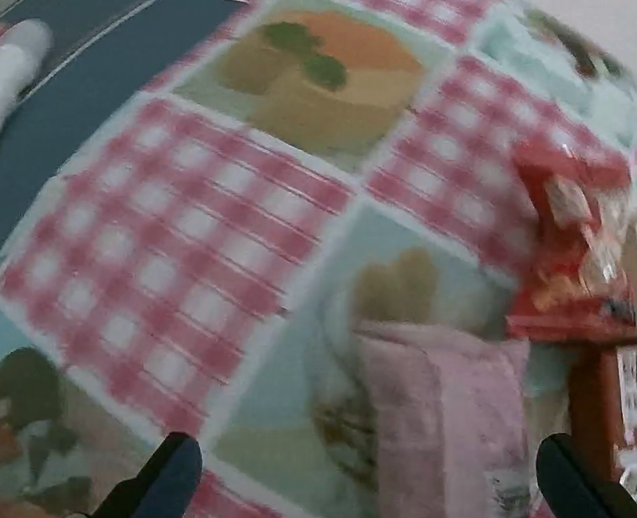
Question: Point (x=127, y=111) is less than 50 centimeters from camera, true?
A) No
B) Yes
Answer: B) Yes

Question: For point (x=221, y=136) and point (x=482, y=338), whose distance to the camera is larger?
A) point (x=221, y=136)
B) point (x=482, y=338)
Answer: A) point (x=221, y=136)

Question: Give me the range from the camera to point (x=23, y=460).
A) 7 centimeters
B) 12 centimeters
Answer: B) 12 centimeters

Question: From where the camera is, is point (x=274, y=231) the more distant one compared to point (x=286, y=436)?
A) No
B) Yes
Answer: B) Yes

